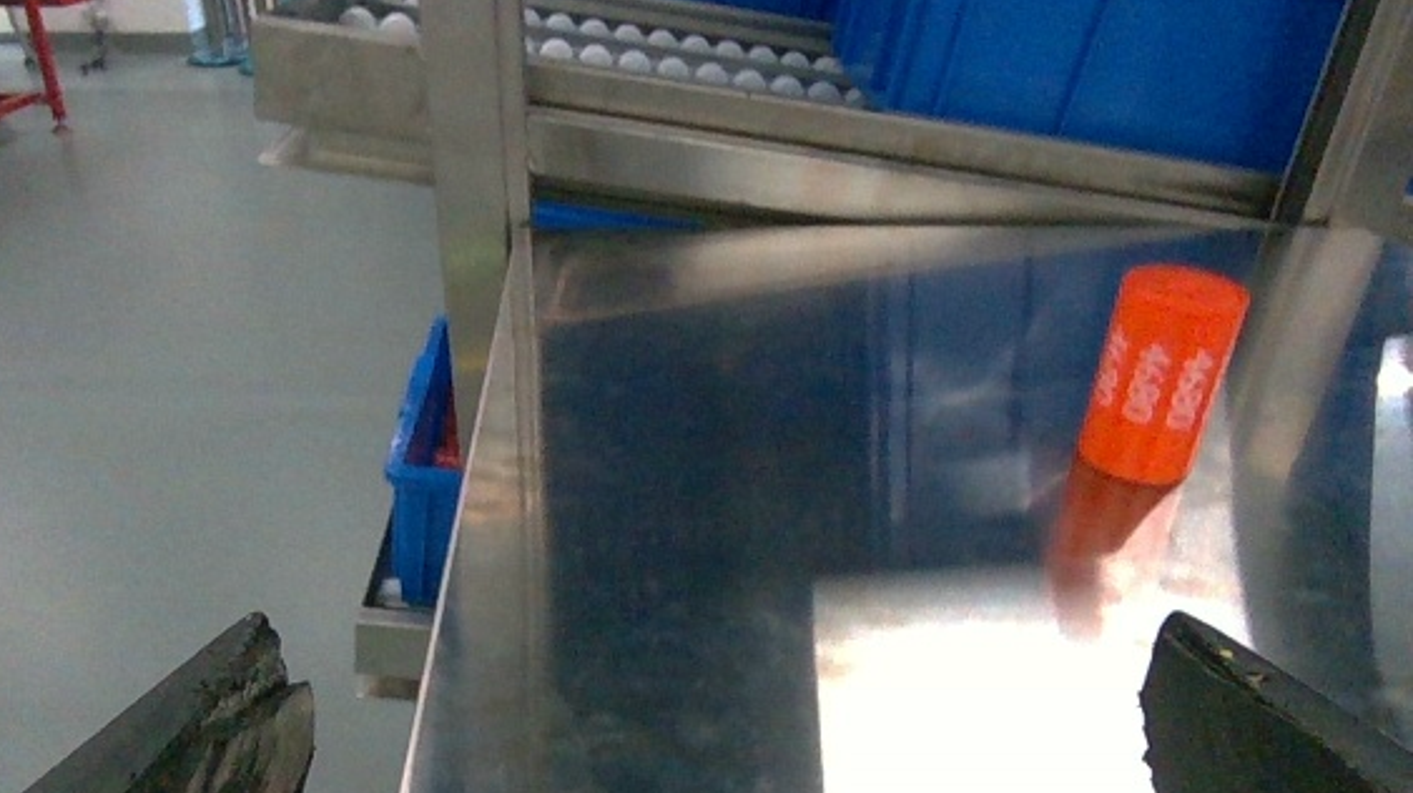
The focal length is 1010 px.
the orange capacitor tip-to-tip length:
9.2 cm
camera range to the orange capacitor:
39.7 cm
